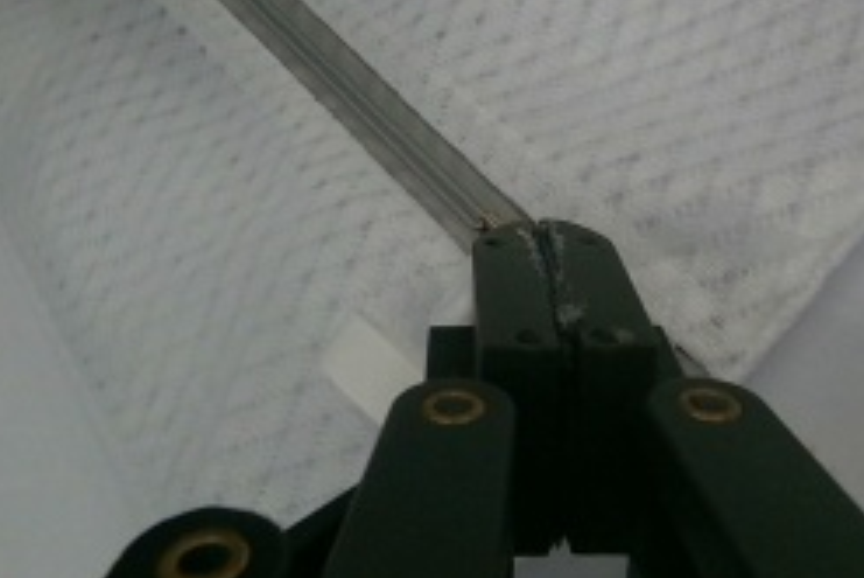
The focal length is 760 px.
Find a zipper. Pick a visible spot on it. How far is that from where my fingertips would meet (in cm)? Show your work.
Where the fingertips would meet: pixel (552, 306), depth ≈ 11.2 cm
Zipper: pixel (295, 40), depth ≈ 15.8 cm
Forward = object depth − fingertip depth = 15.8 − 11.2 = 4.6 cm
Right of the fingertips ≈ -5.0 cm
Down from the fingertips ≈ -5.3 cm
Distance = √(forward² + right² + down²) = √(4.6² + (-5.0)² + (-5.3)²) = 8.6 cm
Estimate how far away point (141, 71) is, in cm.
17.2
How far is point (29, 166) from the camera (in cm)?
17.5
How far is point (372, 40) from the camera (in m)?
0.152
